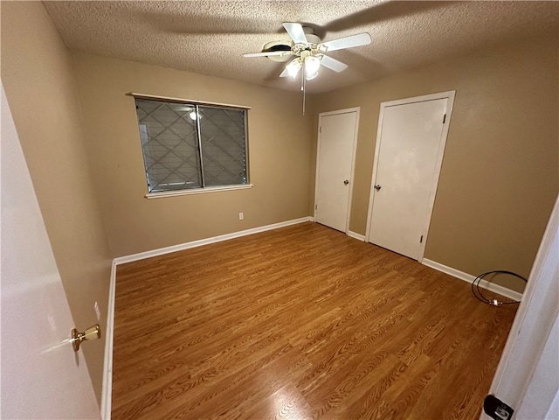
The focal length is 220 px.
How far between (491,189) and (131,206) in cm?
400

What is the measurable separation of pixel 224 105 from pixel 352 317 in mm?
3031

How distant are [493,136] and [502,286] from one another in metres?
1.50

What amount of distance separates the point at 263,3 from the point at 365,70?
5.46ft

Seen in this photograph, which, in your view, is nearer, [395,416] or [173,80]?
[395,416]

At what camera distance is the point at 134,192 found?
2.76 metres

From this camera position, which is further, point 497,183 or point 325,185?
point 325,185

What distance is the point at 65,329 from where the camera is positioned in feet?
2.01

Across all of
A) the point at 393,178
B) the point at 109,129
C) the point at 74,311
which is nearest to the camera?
the point at 74,311

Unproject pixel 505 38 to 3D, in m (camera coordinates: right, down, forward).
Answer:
(1.93, -1.47, 1.90)

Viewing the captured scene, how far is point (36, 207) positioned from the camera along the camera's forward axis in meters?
0.55

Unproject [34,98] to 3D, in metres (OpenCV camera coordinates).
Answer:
(-1.15, -0.52, 1.04)

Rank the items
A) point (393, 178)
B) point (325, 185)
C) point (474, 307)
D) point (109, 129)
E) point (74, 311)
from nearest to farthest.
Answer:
1. point (74, 311)
2. point (474, 307)
3. point (109, 129)
4. point (393, 178)
5. point (325, 185)

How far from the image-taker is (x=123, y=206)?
2719mm

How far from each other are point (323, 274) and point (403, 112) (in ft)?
7.35

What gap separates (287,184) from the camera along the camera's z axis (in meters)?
4.09

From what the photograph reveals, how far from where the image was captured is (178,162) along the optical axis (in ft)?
10.1

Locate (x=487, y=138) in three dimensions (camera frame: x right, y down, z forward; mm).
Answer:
(2055, -702, 2191)

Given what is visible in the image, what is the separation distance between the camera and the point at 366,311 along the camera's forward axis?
203 cm

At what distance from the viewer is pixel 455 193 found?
8.11 feet

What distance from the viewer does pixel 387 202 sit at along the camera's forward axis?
3148 mm

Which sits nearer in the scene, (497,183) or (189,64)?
(497,183)

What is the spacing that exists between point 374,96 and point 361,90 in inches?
9.6
